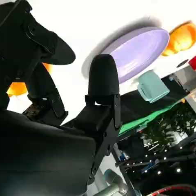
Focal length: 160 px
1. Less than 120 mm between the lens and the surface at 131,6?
no
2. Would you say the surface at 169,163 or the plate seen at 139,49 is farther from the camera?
surface at 169,163
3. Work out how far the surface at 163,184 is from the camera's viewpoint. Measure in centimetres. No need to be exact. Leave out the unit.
460
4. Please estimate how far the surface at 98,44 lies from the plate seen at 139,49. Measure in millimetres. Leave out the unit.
122
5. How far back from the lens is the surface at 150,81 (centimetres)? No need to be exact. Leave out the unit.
55
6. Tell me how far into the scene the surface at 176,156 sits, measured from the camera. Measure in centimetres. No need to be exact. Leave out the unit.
447
